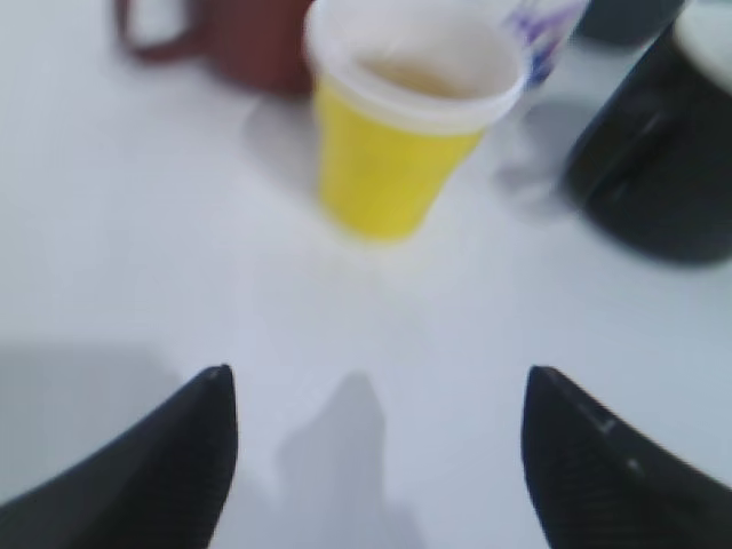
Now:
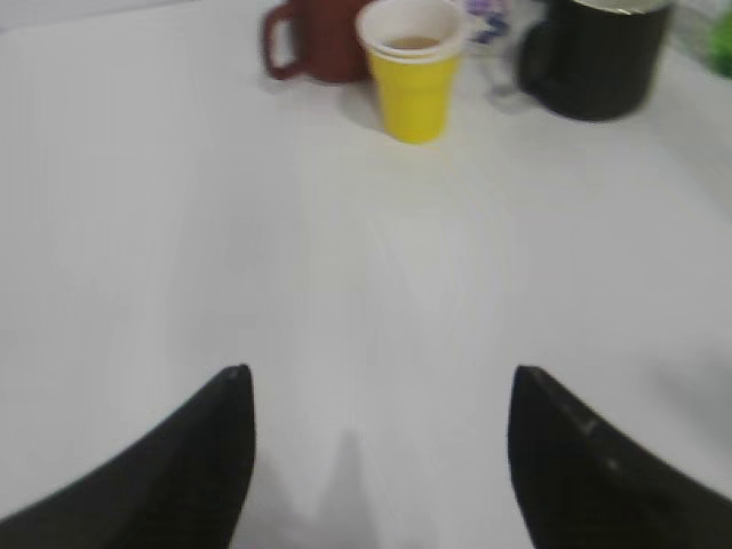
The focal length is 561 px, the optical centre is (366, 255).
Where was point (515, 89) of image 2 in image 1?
[542, 178]
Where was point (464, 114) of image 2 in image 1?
[457, 202]
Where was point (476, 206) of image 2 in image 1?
[464, 414]
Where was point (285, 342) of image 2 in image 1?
out of view
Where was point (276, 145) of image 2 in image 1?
[96, 189]
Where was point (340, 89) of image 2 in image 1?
[253, 104]
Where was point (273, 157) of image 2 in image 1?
[83, 214]
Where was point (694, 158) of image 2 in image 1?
out of view
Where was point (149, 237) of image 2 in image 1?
out of view
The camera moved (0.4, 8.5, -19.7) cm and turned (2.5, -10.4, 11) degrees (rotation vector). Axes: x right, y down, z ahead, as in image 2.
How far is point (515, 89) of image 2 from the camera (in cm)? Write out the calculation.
Match in image 1: (542, 178)
Lens distortion: small
With the camera's turn undone = (542, 178) rotated by (-2.5, 10.4, -11) degrees = (642, 153)
Disparity in x = 642 - 515 = 127 px
Pixels from centre = 642 - 366 = 276 px
Depth = (focal length * move right - pixels from centre * move ahead) / disparity = (561 * 0.4 - 276 * (-19.7)) / 127 = (224.4 - (-5437.2)) / 127 = 5661.6 / 127 = 44.6 cm
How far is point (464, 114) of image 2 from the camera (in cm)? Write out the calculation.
Match in image 1: (457, 202)
Lens distortion: small
With the camera's turn undone = (457, 202) rotated by (-2.5, 10.4, -11) degrees = (554, 198)
Disparity in x = 554 - 464 = 90 px
Pixels from centre = 554 - 366 = 188 px
Depth = (focal length * move right - pixels from centre * move ahead) / disparity = (561 * 0.4 - 188 * (-19.7)) / 90 = (224.4 - (-3703.6)) / 90 = 3928 / 90 = 43.6 cm
